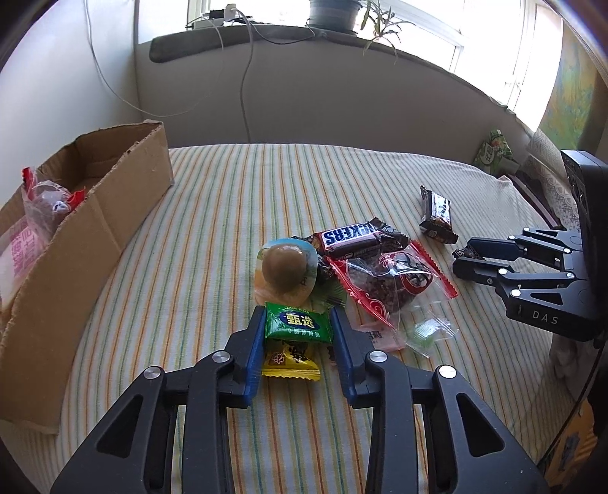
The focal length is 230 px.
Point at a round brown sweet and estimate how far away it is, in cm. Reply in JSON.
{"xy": [284, 265], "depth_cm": 12.9}
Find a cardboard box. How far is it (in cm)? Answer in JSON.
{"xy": [123, 165], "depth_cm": 11.6}
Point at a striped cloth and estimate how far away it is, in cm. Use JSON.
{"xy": [178, 292], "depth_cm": 13.0}
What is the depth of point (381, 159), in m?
0.272
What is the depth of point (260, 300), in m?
0.134
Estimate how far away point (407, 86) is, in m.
0.489
